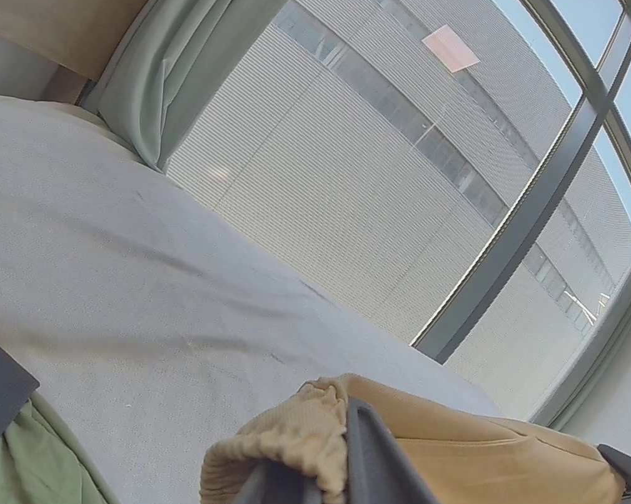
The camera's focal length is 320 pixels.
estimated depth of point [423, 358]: 116.0 cm
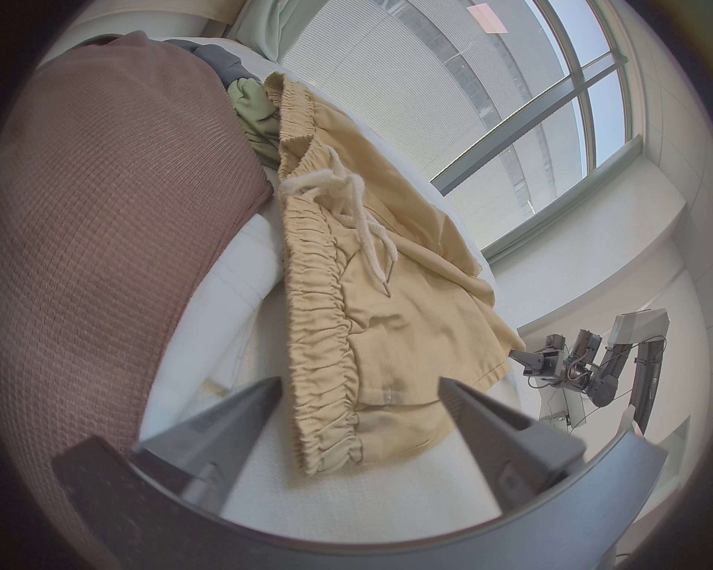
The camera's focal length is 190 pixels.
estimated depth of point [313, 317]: 8.0 cm
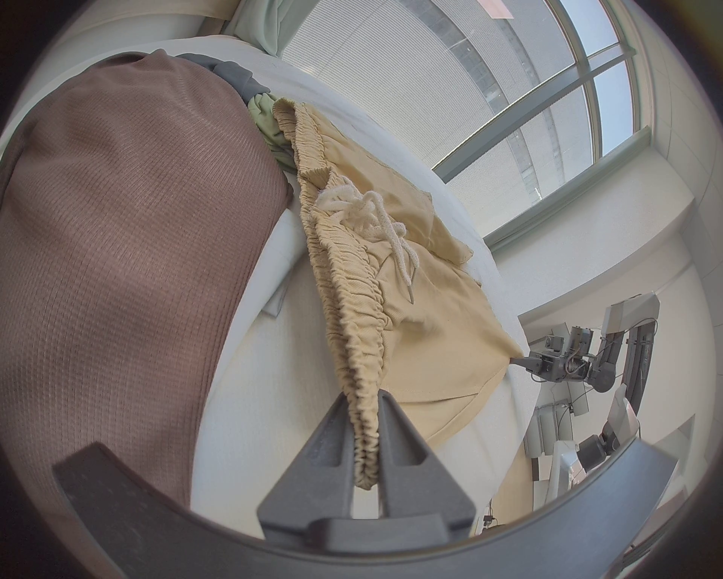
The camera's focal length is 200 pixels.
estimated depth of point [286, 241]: 13.5 cm
